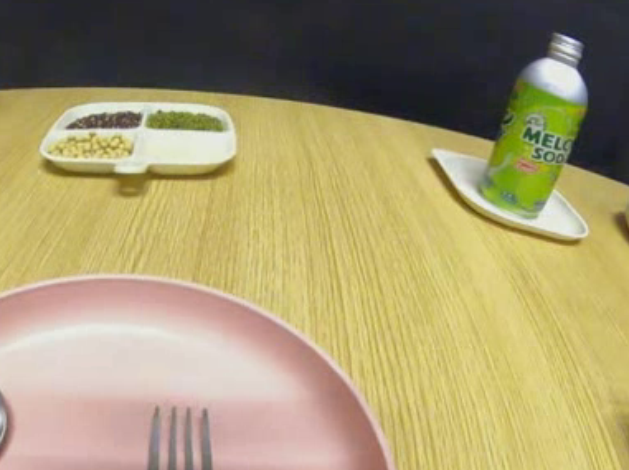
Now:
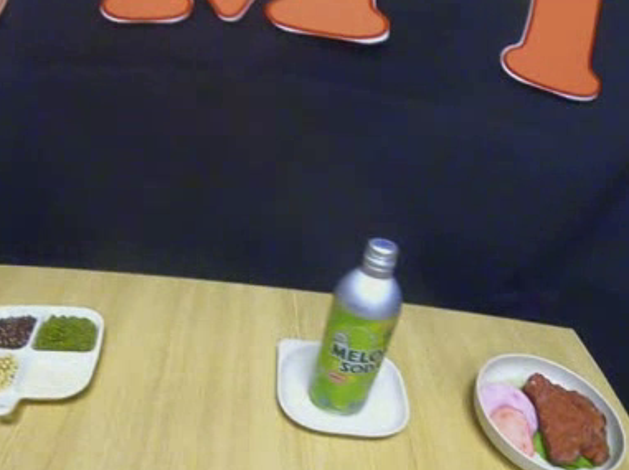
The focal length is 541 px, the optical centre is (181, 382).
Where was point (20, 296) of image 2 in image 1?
[113, 98]
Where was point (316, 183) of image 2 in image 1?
[428, 23]
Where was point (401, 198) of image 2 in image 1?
[511, 49]
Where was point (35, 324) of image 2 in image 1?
[140, 116]
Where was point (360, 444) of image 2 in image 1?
[552, 245]
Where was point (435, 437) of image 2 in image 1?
[612, 253]
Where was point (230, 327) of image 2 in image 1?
[367, 140]
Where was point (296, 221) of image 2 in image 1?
[408, 64]
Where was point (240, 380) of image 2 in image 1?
[403, 176]
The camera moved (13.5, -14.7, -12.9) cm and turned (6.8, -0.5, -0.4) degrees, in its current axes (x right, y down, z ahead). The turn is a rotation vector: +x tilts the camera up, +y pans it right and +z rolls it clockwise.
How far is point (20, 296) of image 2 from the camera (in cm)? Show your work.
Same point in image 1: (113, 98)
Lens distortion: too large to triangulate
Estimated depth ≈ 67.3 cm
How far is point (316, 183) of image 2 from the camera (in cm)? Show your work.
Same point in image 1: (428, 23)
Lens distortion: too large to triangulate
Estimated depth ≈ 65.2 cm
